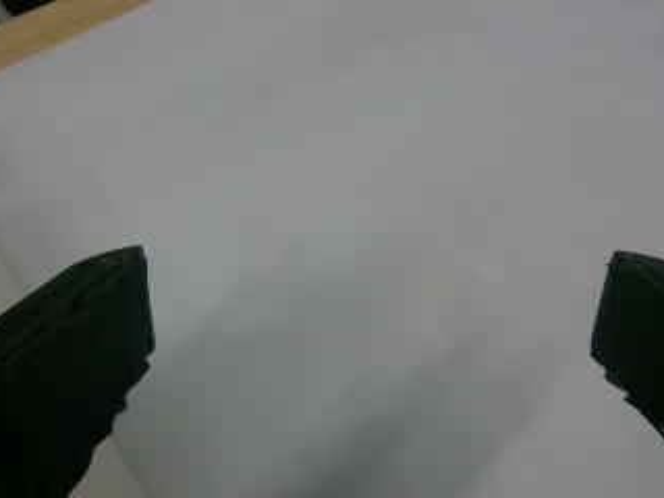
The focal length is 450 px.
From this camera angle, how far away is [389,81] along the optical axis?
286mm

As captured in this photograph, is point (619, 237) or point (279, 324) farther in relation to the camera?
point (619, 237)

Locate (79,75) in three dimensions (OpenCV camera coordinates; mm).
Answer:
(-166, -114, 294)

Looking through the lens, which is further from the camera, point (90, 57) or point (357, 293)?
point (90, 57)

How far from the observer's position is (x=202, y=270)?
0.214 metres

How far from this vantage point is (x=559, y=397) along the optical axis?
180 millimetres

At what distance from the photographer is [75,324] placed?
0.215 feet

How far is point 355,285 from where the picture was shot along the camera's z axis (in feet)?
0.685

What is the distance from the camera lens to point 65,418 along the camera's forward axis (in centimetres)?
6.4

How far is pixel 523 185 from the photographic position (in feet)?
0.783

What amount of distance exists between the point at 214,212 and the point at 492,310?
5.66 inches

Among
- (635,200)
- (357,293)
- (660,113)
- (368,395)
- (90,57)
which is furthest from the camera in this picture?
(90,57)

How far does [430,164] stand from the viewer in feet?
0.812

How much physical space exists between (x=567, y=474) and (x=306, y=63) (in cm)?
26.6

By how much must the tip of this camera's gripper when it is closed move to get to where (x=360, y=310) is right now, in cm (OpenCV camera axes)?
(0.3, 2.0, 8.8)

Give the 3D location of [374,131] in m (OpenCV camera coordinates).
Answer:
(0.025, -0.068, 0.262)

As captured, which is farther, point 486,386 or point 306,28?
point 306,28

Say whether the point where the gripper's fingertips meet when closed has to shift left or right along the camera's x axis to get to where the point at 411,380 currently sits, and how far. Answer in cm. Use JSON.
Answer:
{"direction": "right", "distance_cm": 2.4}

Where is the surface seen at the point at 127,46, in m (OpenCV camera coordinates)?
(-0.142, -0.141, 0.311)

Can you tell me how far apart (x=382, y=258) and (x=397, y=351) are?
4.6cm

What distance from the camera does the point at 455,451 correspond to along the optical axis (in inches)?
6.70

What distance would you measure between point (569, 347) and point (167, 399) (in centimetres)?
16.9

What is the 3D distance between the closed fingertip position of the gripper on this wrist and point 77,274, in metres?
0.065

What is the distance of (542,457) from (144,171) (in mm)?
234

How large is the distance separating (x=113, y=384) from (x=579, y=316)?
192 millimetres

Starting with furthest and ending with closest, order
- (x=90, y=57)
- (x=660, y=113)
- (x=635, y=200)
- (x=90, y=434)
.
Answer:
(x=90, y=57) > (x=660, y=113) > (x=635, y=200) > (x=90, y=434)

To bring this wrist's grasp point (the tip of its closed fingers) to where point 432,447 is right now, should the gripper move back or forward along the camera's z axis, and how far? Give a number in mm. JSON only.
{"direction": "forward", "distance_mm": 58}
